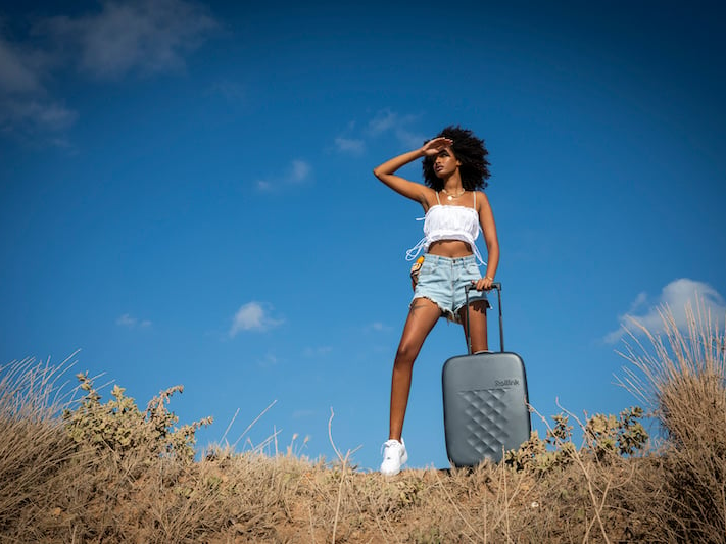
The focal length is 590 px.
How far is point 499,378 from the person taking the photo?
471cm

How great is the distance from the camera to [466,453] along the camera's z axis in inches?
185

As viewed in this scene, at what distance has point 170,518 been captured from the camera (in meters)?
4.03

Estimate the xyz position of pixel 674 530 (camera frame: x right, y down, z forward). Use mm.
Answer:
(1692, 1402, 3202)

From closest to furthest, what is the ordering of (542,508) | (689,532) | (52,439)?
(689,532)
(542,508)
(52,439)

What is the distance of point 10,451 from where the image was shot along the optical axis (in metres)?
4.40

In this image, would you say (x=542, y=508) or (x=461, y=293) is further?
(x=461, y=293)

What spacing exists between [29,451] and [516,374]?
3804mm

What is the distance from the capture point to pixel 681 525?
312 cm

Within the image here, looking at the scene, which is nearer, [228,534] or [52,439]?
[228,534]

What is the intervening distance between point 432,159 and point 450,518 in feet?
11.4

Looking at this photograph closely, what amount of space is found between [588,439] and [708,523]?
1.25m

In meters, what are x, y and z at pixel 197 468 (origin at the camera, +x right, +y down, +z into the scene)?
(-1.37, 1.63, 4.90)

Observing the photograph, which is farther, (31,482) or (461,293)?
(461,293)

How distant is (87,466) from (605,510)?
383cm

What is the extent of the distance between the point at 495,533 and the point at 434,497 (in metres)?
0.92

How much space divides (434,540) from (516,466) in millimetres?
1173

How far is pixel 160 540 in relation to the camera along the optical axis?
385 cm

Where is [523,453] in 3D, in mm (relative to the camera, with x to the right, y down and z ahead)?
(1223, 1384, 4499)

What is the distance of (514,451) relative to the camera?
14.9 ft

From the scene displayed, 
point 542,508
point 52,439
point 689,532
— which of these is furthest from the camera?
point 52,439

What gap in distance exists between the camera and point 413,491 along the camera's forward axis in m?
4.42

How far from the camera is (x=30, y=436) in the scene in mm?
4610
